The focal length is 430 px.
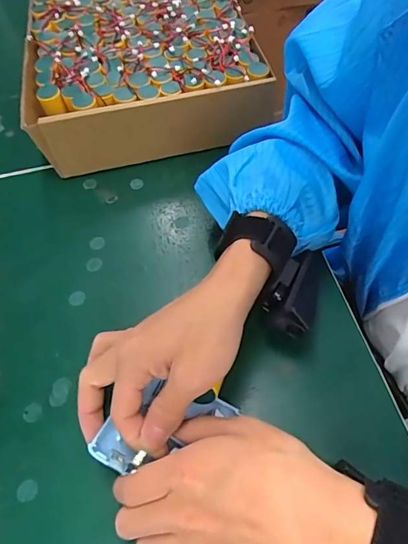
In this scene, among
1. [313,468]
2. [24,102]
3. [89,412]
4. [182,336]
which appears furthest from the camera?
[24,102]

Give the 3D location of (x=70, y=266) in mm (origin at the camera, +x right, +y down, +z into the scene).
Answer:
(-117, -6, 400)

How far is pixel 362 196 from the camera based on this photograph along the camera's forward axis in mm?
301

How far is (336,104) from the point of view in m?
0.307

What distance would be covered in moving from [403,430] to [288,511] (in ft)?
0.414

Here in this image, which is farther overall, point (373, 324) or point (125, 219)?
point (125, 219)

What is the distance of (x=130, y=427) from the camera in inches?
11.13

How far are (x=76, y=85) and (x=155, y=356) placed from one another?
0.282 m

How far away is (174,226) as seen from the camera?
41.1cm

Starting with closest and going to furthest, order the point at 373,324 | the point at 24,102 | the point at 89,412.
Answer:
the point at 89,412 → the point at 373,324 → the point at 24,102

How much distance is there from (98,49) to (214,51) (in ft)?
0.386

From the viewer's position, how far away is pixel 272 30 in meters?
1.285

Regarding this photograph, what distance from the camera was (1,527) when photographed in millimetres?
301

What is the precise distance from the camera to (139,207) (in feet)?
1.410

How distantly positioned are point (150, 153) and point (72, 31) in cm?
15.4

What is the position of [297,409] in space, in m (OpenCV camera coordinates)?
(0.070, 0.103, 0.325)

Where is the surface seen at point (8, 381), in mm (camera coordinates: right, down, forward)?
(-148, 82, 353)

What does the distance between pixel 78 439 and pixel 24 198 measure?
0.244 metres

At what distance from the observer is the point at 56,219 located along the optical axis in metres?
0.431

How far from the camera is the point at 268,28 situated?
1.268m

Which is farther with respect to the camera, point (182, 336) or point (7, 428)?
point (7, 428)

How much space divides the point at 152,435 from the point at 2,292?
196mm

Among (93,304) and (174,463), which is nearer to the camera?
(174,463)
